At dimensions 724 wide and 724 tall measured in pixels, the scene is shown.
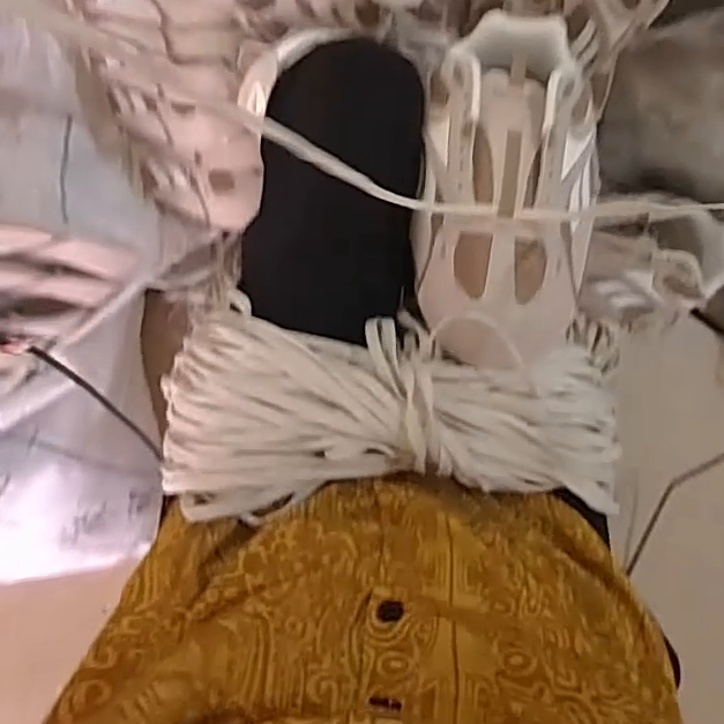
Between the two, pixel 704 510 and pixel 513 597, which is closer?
pixel 513 597

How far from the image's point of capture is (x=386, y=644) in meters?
0.331

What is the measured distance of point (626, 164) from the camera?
2.475 feet

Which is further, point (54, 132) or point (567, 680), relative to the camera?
point (54, 132)

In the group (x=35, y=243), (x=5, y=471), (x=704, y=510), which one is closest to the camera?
(x=35, y=243)

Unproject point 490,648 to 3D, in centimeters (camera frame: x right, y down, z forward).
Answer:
(5.9, 12.3, 31.9)

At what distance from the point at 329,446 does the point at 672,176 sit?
576 millimetres

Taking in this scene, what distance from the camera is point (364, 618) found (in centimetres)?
34.2

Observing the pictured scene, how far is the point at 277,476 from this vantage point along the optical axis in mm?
423

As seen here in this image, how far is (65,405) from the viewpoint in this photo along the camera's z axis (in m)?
0.709

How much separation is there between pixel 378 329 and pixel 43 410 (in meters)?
0.417

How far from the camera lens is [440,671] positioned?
32.2 centimetres

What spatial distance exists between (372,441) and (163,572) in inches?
5.23

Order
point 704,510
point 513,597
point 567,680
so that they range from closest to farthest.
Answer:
point 567,680, point 513,597, point 704,510

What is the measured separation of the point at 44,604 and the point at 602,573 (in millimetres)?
653

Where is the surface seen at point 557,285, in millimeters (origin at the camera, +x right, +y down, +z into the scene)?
(134, -54, 435)

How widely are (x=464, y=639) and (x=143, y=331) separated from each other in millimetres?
583

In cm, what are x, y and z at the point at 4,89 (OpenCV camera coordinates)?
(-41.2, -31.9, 73.8)

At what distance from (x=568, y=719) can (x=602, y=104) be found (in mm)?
638

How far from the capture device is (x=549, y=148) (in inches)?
16.79

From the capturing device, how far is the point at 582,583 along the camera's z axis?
1.358ft

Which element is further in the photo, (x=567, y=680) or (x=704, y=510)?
(x=704, y=510)

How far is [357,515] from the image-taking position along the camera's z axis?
1.392ft
